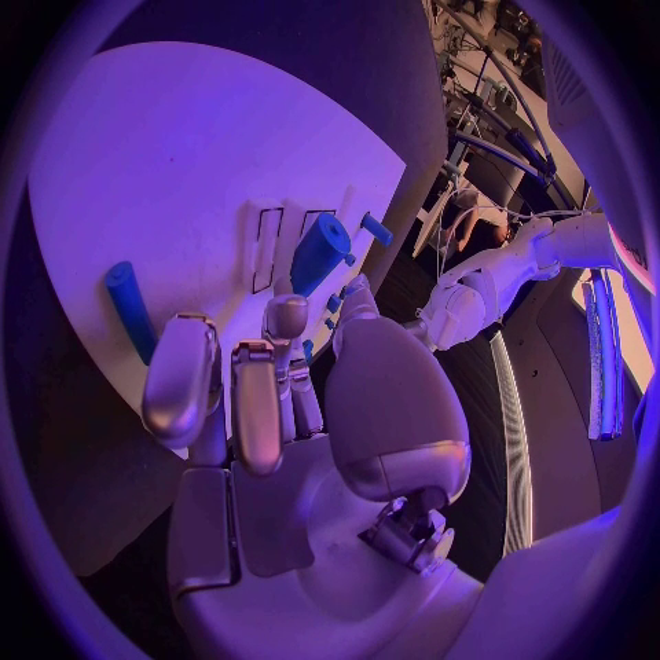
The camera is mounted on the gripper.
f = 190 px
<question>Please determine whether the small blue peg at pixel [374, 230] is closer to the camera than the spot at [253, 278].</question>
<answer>no</answer>
